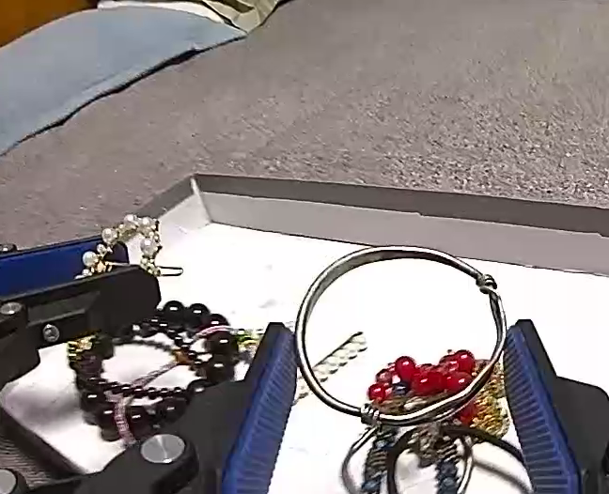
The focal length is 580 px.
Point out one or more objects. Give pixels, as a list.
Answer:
- thin silver bangle [398, 330]

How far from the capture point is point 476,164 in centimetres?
35.1

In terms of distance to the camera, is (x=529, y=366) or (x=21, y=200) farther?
(x=21, y=200)

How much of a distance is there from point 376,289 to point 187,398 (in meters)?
0.104

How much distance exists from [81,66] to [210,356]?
0.599m

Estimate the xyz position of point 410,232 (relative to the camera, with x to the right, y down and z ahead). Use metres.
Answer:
(0.053, -0.007, 0.286)

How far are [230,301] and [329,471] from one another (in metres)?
0.123

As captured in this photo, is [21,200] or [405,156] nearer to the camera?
[405,156]

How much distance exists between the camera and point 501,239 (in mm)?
258

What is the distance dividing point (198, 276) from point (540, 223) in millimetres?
186

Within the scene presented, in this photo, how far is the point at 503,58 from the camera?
1.716 feet

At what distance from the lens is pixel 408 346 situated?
238mm

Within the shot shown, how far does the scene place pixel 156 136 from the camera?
0.535 m

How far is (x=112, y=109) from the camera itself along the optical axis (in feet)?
2.117

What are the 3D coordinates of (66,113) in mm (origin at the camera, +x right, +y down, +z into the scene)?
(-301, -158, 665)

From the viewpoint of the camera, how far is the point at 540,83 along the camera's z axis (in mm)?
451

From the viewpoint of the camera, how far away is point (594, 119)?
0.373m

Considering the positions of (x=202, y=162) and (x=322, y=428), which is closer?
(x=322, y=428)
